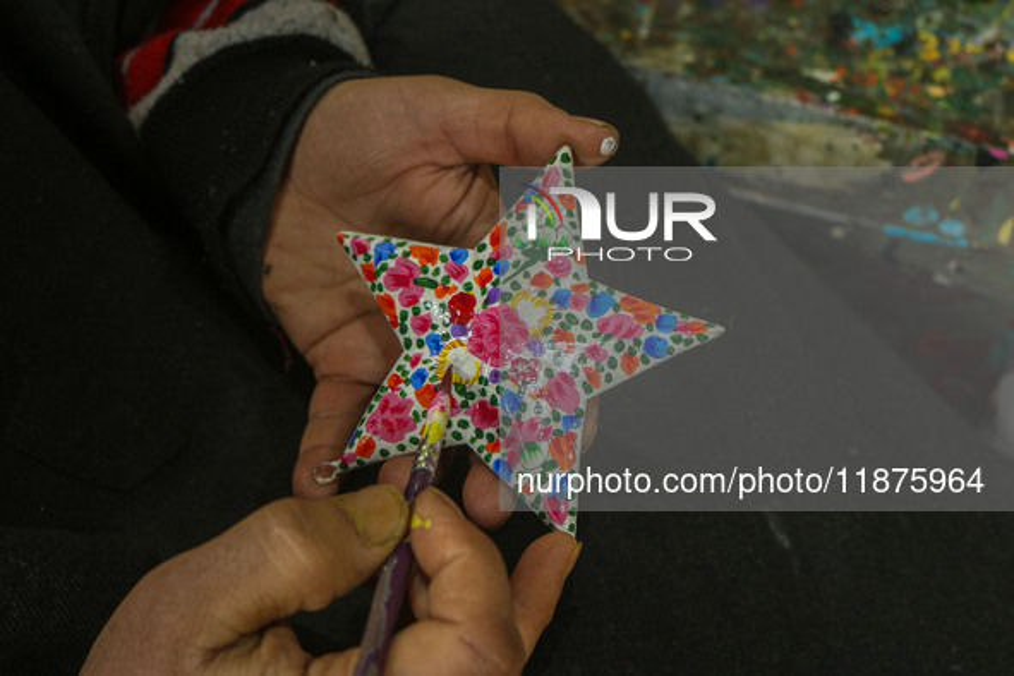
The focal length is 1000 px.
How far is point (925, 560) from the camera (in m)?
0.301
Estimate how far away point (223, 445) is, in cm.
30.7
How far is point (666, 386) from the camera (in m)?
0.322
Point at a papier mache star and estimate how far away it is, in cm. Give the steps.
Location: (507, 342)
Endpoints: (314, 472), (616, 290)
Span in the image = sqrt((616 - 314)^2 + (472 - 290)^2) = 353 px
Physical span ≈ 9.2 cm
Depth = focal length * physical span / span in the image = 1000 * 9.2 / 353 = 26.1 cm
